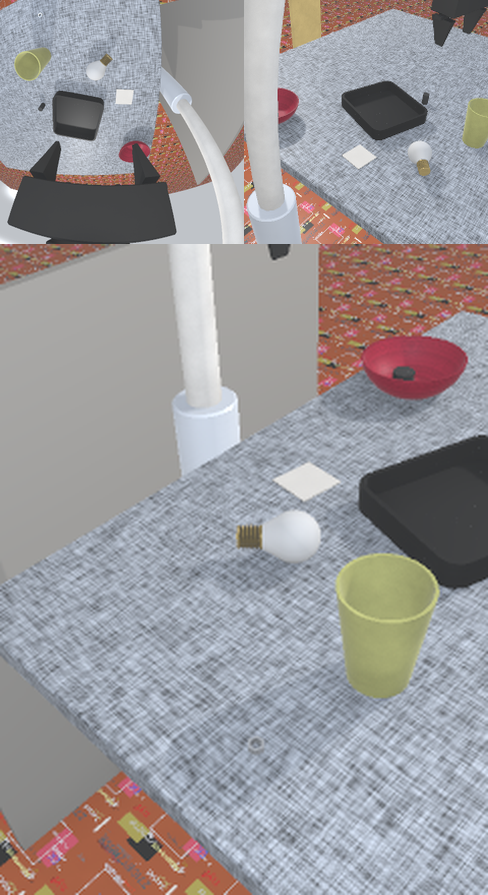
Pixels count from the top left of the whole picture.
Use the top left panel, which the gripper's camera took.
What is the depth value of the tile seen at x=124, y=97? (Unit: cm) 45.6 cm
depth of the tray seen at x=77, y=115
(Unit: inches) 19.2 in
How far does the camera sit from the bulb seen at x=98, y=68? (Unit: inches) 13.3 in
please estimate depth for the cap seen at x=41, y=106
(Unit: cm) 42.2 cm
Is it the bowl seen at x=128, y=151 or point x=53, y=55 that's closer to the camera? point x=53, y=55
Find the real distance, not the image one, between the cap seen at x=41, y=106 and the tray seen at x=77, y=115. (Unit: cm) 13.7 cm
